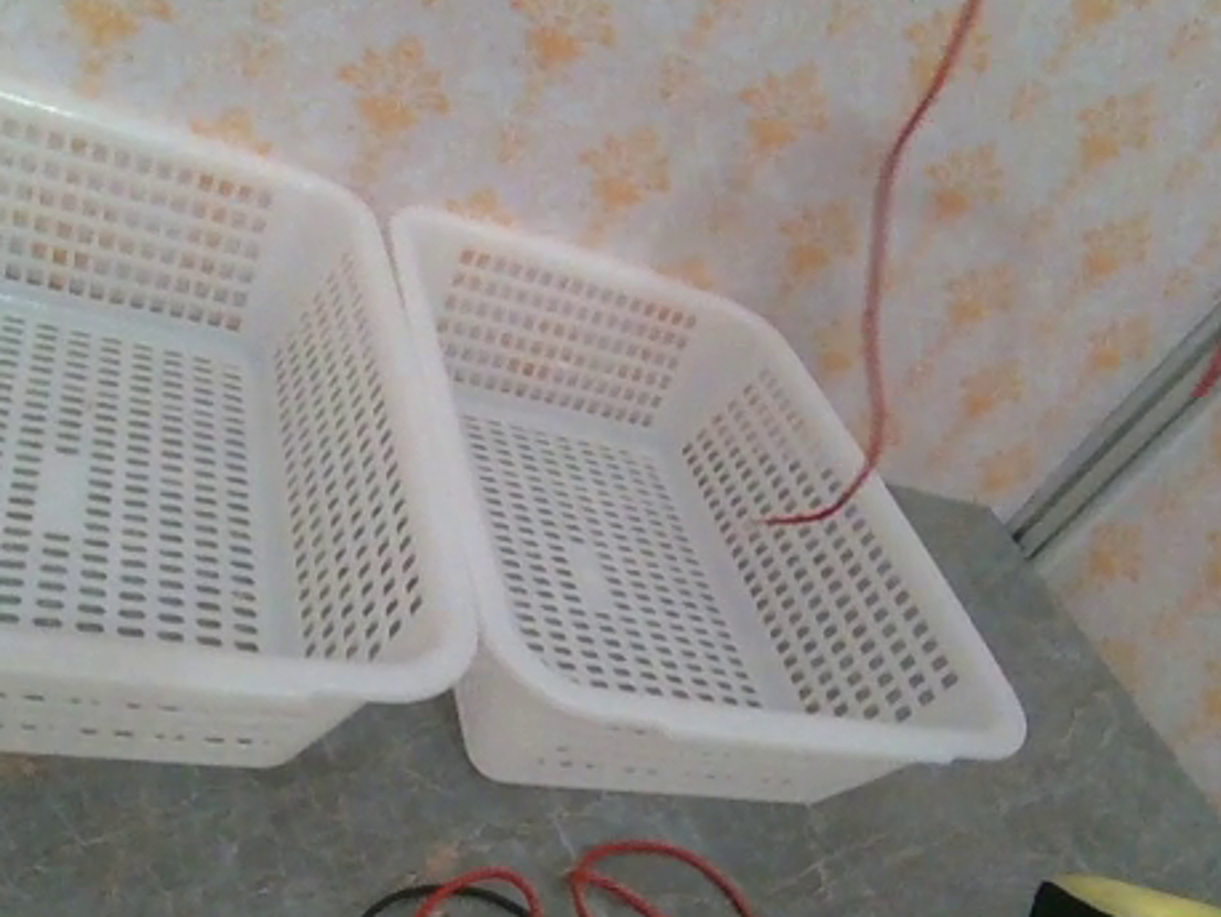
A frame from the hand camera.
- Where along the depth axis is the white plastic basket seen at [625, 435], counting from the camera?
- approx. 68.7 centimetres
